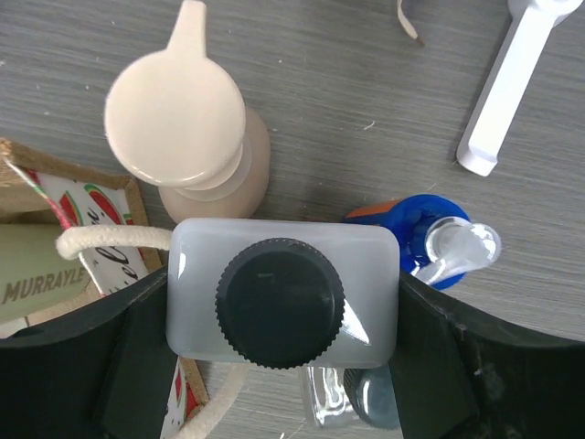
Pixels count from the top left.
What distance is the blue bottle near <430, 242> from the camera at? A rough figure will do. 6 in
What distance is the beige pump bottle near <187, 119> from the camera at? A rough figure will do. 5 in
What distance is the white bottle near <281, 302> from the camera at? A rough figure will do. 4 in
